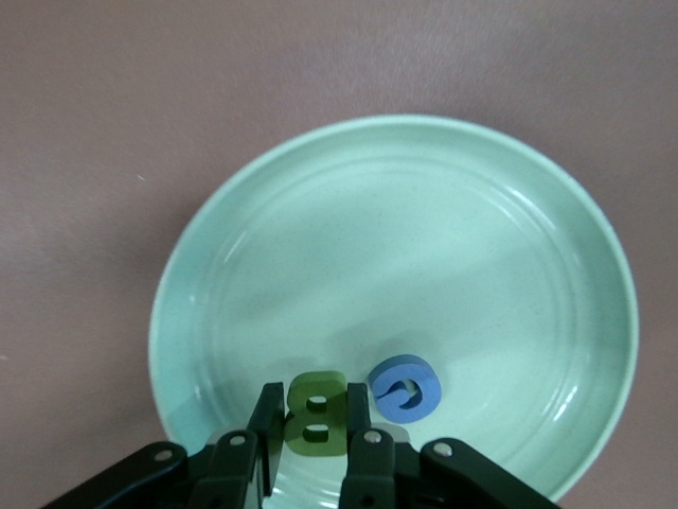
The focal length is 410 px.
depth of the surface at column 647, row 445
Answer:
Its depth is about 0.209 m.
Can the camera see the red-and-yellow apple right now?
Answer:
No
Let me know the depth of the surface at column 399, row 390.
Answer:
Estimated at 0.186 m.
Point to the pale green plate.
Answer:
column 424, row 244
